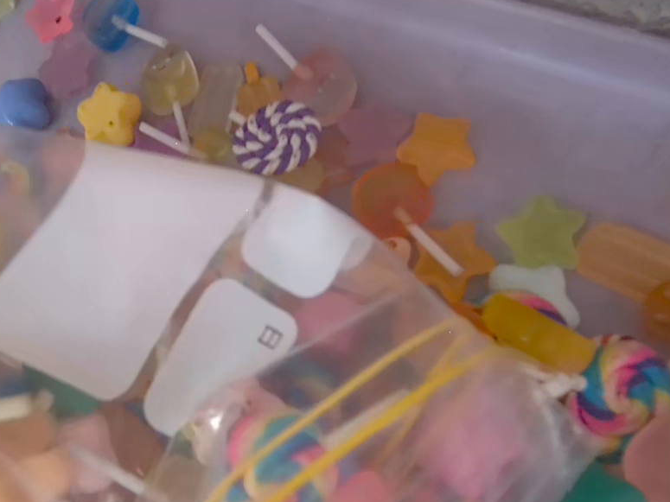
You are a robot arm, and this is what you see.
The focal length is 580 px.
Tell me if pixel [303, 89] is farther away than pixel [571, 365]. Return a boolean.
True
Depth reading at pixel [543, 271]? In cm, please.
About 18.5 centimetres.
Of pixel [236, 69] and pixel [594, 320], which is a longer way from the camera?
pixel [236, 69]
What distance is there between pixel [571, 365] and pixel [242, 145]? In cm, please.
About 10.7 centimetres apart.
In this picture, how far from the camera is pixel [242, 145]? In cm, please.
Close to 18.9 centimetres.
